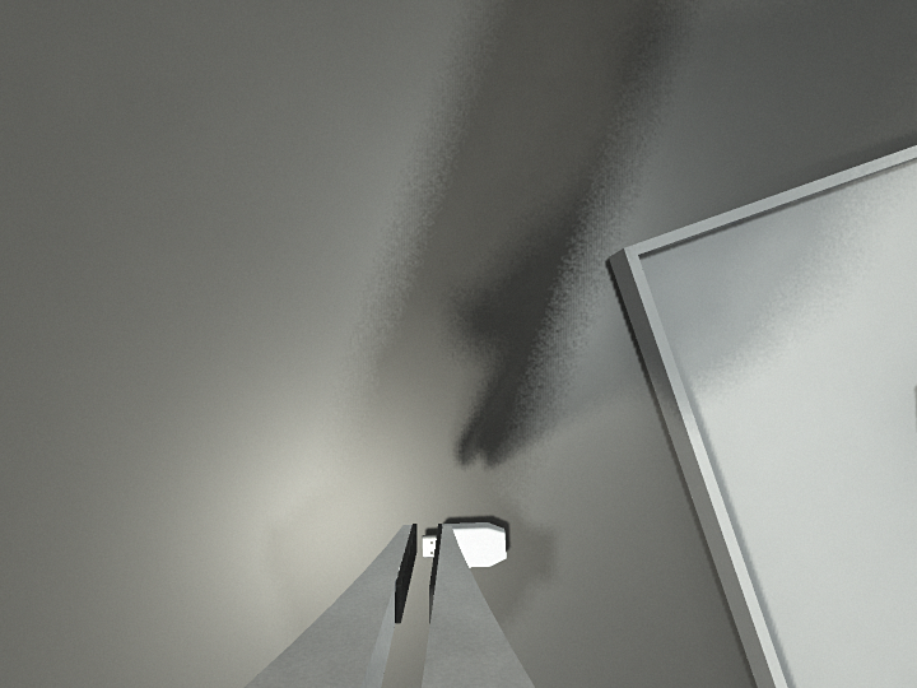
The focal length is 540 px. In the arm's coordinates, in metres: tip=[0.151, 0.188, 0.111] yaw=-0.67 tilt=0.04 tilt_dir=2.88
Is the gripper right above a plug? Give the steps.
Plug: at (474, 543)
Going straight down, the gripper lands at: (439, 495)
Gap right in the picture ≈ 0.013 m
Gap up in the picture ≈ -0.014 m
Picture right, in the arm's axes = (cos(yaw), sin(yaw)) = (cos(-0.67), sin(-0.67)) = (0.784, -0.621)
Picture up, in the arm's axes = (-sin(yaw), cos(yaw)) = (0.621, 0.784)
Move = gap right * picture right + gap up * picture up = 0.013 * (0.784, -0.621) + (-0.014) * (0.621, 0.784) = (0.001, -0.019) m
Goal = tip + move = (0.151, 0.188) + (0.001, -0.019) = (0.152, 0.169) m
Distance to move = sqrt(0.001^2 + (-0.019)^2) = 0.019 m
Lined up (within 0.02 m)? 0.019 < 0.02, so yes
